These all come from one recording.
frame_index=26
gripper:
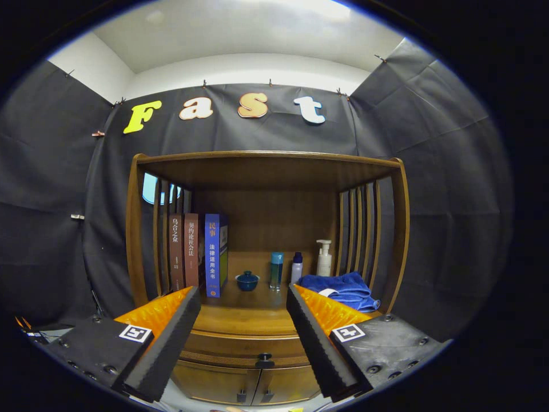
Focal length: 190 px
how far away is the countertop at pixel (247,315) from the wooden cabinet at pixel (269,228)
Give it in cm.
about 36.7 cm
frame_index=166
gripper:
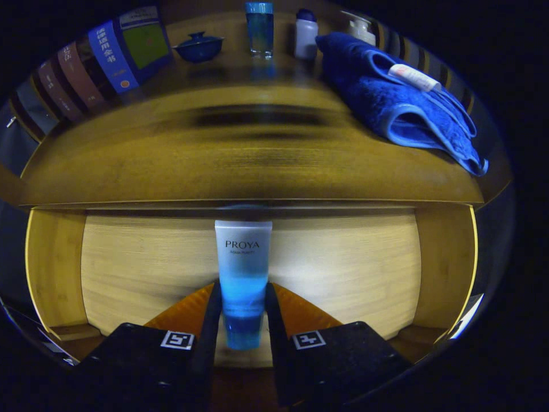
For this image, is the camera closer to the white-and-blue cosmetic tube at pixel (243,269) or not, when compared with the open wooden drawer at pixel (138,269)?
yes
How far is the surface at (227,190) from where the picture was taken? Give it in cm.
about 8.5 cm
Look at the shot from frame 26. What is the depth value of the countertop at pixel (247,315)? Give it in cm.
about 36.2 cm
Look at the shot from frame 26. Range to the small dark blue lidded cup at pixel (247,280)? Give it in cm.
about 52.2 cm
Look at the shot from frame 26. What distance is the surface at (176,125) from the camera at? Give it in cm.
about 92.2 cm
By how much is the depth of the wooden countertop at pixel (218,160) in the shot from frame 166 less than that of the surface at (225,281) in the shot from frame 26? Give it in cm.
48.3 cm
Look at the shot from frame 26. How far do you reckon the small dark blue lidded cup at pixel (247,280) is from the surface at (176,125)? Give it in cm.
about 104.9 cm
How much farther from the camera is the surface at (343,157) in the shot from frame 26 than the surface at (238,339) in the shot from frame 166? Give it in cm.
21.3 cm
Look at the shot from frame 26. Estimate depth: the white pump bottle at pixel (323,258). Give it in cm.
about 56.6 cm
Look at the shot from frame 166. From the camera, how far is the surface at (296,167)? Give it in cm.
about 9.1 cm
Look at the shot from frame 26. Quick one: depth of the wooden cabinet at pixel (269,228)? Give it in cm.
about 67.0 cm
